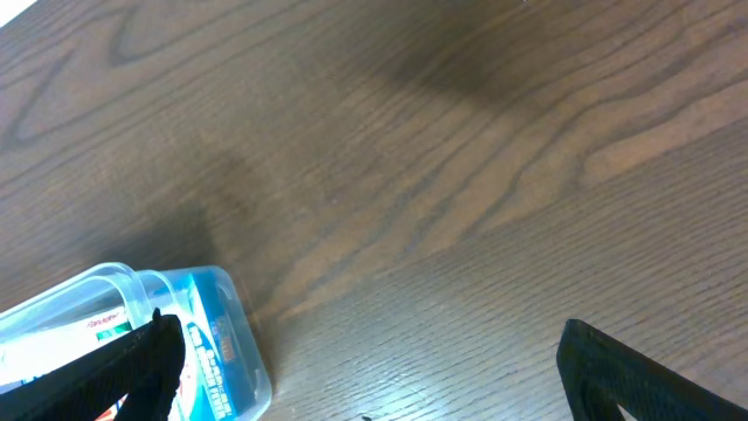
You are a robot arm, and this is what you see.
<question>How far must the fingertips go to be at the container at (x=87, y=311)? Measure in centimeters. Leave out the unit.</question>
<answer>21.2</answer>
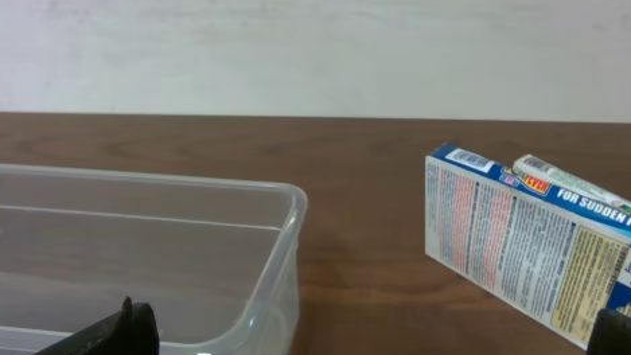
<question>How far must the fingertips go to be at the container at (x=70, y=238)? Measure in centimeters. Leave out the unit.</question>
<answer>32.5</answer>
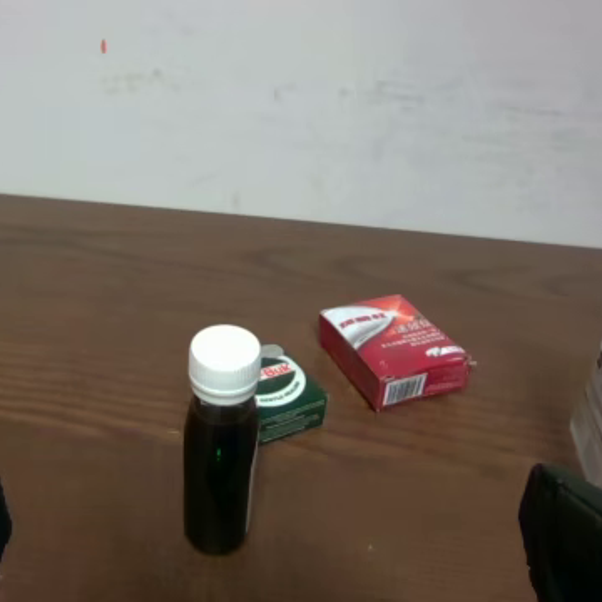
<question>How far must the fingertips go to be at the dark green Zam-Buk ointment box at (x=290, y=395)? Measure in centimeters. Leave out the unit.</question>
<answer>23.1</answer>
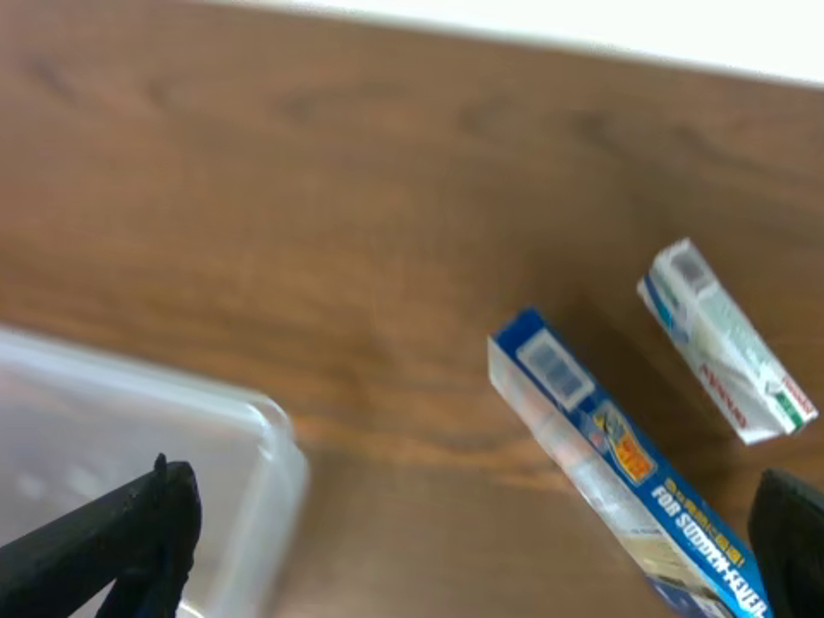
<question>How far must the fingertips go to be at the container at (x=57, y=418)? Measure in centimeters. Leave out the unit.</question>
<answer>34.1</answer>
